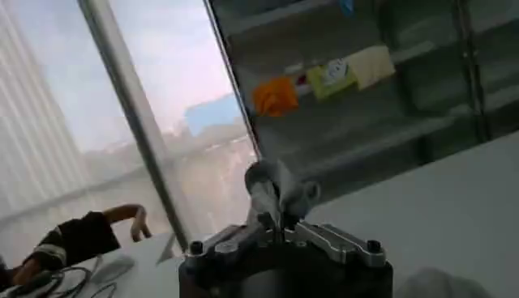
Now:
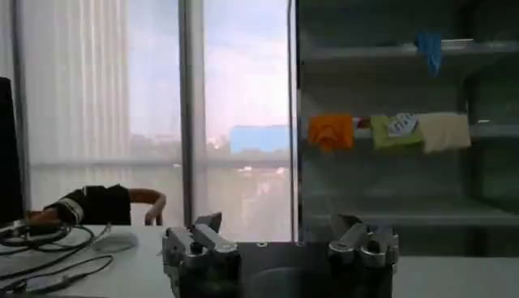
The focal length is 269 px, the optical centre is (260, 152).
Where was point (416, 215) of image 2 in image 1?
[367, 147]
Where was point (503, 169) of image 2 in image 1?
[427, 82]
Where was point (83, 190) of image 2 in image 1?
[57, 230]
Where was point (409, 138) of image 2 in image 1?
[343, 83]
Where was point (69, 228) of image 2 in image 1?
[61, 274]
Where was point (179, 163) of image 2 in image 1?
[142, 165]
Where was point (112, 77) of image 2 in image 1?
[35, 104]
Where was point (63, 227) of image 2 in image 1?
[55, 275]
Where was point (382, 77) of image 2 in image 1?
[307, 27]
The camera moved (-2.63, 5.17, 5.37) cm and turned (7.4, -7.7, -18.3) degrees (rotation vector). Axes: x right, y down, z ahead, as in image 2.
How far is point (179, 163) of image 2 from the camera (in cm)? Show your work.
In image 1: (142, 165)
Lens distortion: small
Without the rotation = (142, 165) rotated by (-7.4, 7.7, 18.3) degrees = (178, 167)
Shift in y = 167 - 163 = 4 px, too small to triangulate
Depth ~ 182.7 cm
